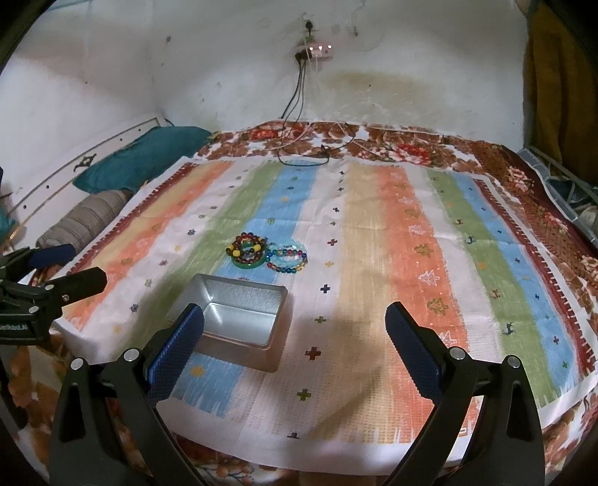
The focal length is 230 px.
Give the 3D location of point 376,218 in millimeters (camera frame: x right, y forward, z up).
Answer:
(176, 499, 57)

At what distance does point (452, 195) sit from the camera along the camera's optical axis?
581 mm

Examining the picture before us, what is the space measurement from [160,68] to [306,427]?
165.9cm

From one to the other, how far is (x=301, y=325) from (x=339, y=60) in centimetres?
106.0

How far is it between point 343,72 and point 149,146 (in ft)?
3.06

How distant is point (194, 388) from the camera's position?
22.5 cm

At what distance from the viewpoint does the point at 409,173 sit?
2.267 feet

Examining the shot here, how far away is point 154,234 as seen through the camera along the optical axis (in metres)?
0.51

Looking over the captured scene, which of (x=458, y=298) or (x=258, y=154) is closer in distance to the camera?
(x=458, y=298)

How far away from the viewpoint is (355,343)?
279 millimetres

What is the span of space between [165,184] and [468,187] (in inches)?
43.59

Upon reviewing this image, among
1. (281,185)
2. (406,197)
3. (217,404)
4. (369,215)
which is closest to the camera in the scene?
(217,404)

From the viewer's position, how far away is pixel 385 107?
2.862 feet

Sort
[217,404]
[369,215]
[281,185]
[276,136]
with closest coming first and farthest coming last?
[217,404]
[369,215]
[281,185]
[276,136]

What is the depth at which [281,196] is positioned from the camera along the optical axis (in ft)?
2.00

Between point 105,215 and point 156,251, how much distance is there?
36.2cm

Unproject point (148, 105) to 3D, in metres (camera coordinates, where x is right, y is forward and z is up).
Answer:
(-0.896, 0.966, 0.827)

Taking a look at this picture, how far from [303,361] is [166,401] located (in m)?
0.19

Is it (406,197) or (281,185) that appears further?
(281,185)

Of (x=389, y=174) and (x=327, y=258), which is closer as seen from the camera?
(x=327, y=258)

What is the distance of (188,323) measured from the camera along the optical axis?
0.09 m

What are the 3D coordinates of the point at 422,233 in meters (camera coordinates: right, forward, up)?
(0.271, 0.453, 0.024)

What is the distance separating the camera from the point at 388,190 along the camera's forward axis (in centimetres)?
60.4
